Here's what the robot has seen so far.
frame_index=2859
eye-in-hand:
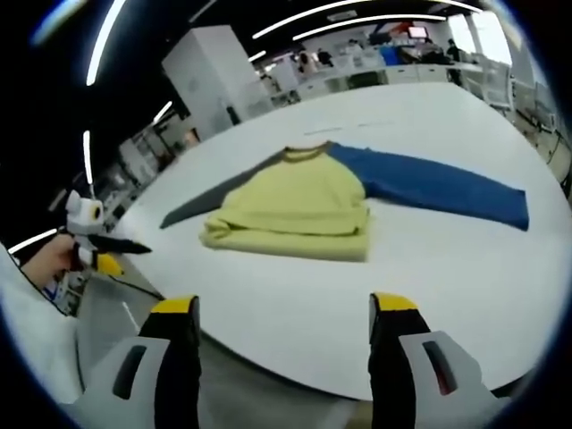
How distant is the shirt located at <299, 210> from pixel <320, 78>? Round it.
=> Estimated: 243 centimeters.
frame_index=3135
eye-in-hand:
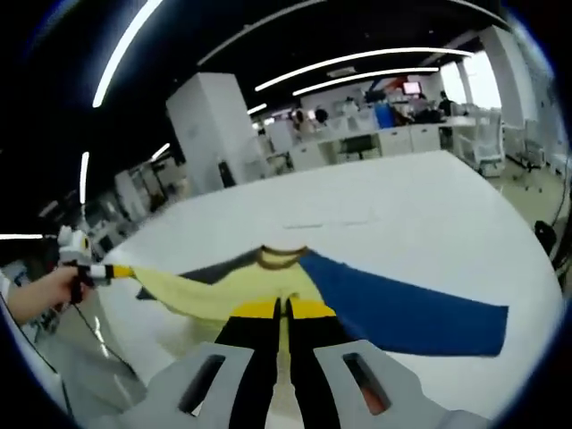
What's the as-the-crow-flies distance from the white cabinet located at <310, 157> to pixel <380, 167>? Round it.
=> Roughly 168 centimeters.
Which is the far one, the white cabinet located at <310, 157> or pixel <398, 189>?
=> The more distant is the white cabinet located at <310, 157>.
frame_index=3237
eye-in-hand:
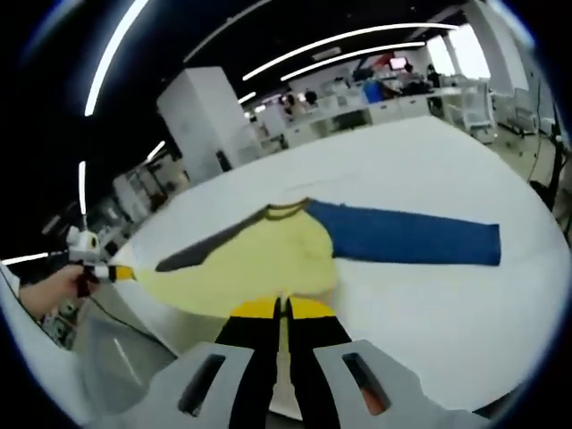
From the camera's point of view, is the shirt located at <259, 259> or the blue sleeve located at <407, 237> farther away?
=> The shirt is the farther one.
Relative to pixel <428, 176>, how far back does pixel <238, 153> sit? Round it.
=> Roughly 265 centimeters.
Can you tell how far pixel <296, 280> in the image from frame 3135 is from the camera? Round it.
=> Somewhere near 37 centimeters.
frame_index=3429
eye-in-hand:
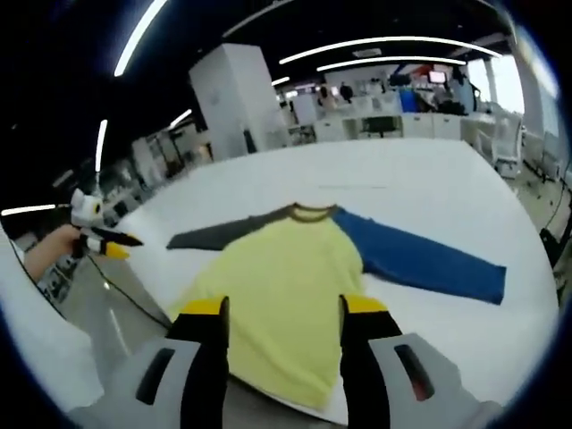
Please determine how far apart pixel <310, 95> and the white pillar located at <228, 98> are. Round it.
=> Somewhere around 138 centimeters.
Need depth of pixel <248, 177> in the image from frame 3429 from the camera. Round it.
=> Estimated at 96 centimeters.
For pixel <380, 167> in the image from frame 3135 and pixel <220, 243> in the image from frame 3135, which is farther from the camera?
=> Pixel <380, 167> in the image from frame 3135 is the more distant one.
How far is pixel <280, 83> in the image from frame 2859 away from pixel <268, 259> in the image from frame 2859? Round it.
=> Just about 263 centimeters.
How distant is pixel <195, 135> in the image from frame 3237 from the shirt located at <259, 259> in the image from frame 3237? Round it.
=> About 320 centimeters apart.
